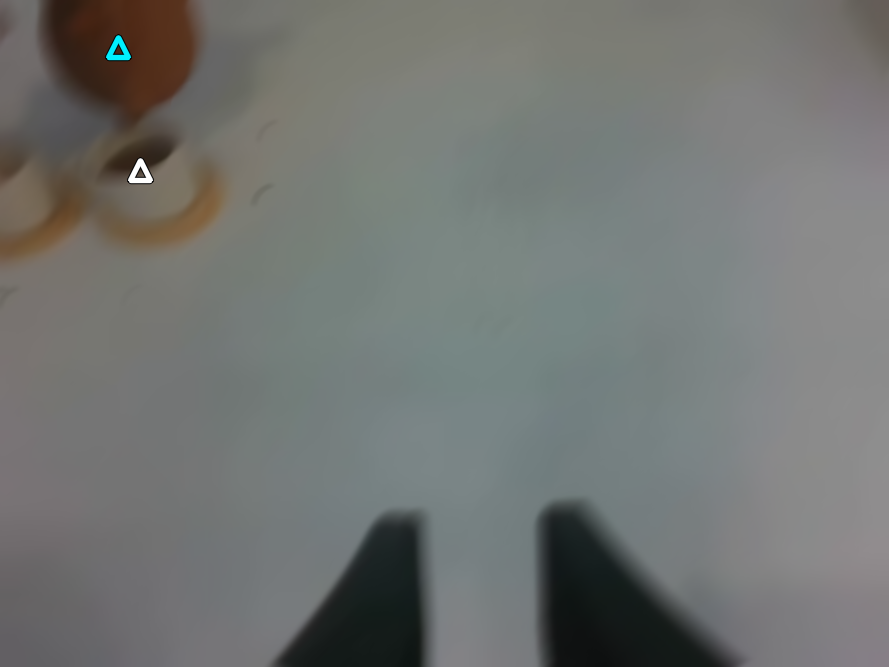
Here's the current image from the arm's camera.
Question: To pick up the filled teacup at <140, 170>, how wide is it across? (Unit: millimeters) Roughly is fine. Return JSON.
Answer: {"value_mm": 55}

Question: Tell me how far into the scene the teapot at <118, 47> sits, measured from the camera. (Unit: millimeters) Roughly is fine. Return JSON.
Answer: {"value_mm": 412}

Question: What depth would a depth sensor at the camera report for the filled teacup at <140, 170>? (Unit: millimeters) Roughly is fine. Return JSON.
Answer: {"value_mm": 467}

